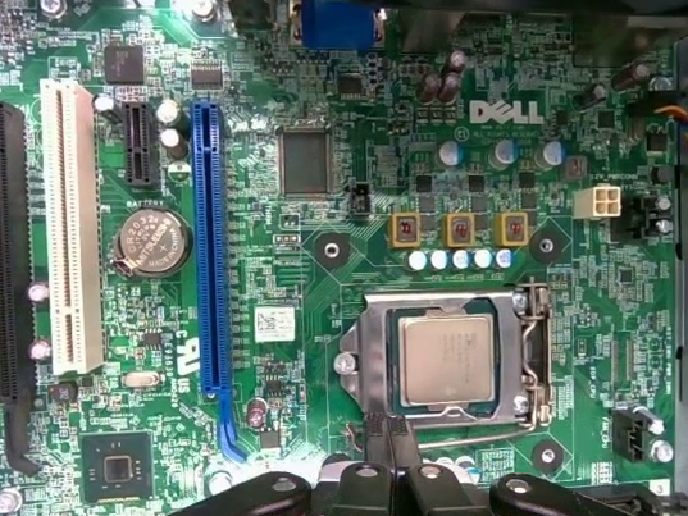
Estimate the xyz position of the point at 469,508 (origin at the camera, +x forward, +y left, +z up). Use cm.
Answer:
(9.4, -2.4, -4.8)

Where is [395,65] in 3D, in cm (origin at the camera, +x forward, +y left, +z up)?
(17.3, -1.7, 6.5)

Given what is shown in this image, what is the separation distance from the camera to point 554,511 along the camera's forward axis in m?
0.09

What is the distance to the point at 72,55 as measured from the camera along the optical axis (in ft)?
0.54

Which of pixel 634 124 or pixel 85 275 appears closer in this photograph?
pixel 85 275

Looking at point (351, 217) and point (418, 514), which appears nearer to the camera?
point (418, 514)

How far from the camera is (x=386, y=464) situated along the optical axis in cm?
12.8

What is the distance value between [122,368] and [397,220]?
0.10 metres

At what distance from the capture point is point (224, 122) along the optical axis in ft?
0.55

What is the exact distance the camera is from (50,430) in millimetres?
164

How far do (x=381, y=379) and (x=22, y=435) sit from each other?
0.11m

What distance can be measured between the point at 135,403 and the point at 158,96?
100mm

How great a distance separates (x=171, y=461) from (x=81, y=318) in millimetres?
55

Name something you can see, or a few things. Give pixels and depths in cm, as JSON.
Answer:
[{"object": "cpu", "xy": [443, 359], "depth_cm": 16.7}, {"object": "socket", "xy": [523, 346], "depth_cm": 17.3}, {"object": "motherboard", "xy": [342, 217], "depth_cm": 17.1}]

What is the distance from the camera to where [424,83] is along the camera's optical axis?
0.535ft

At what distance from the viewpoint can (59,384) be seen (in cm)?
16.1

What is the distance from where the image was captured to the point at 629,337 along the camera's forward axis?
0.585ft
